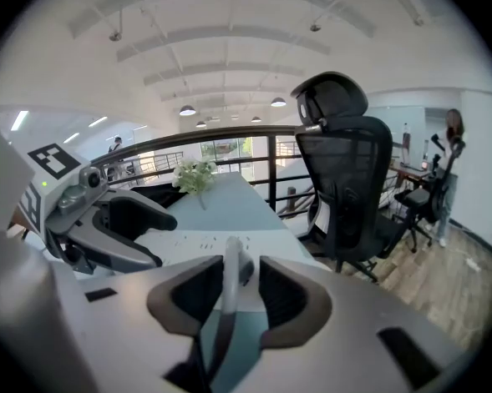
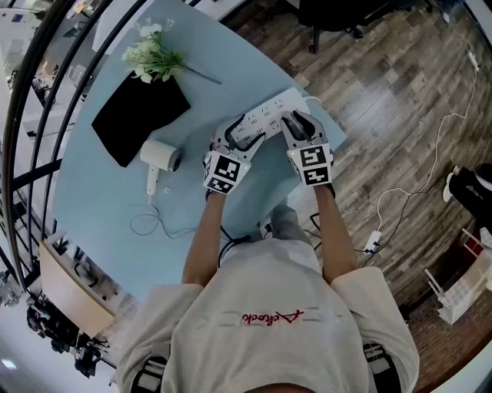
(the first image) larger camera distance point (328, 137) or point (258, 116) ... point (258, 116)
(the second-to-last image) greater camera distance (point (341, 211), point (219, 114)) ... point (219, 114)
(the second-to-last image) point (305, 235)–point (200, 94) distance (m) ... 5.80
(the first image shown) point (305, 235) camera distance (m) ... 1.11
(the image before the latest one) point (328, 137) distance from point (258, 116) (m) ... 6.74
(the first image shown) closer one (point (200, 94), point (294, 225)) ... point (294, 225)
